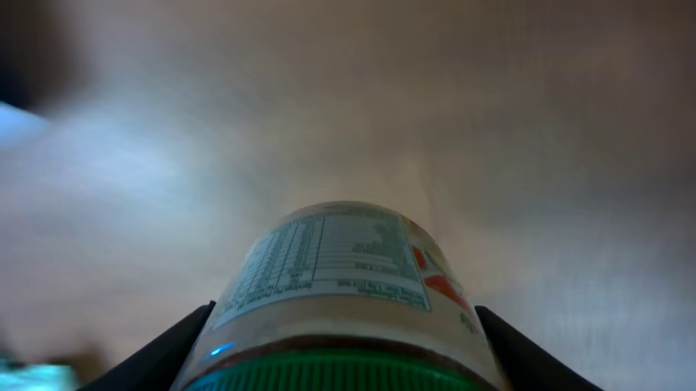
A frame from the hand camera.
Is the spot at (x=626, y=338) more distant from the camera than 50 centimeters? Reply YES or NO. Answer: NO
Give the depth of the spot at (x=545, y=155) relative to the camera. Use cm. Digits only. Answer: 21.4
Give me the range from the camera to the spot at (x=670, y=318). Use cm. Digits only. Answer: 23.0
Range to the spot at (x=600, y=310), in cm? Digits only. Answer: 23.2
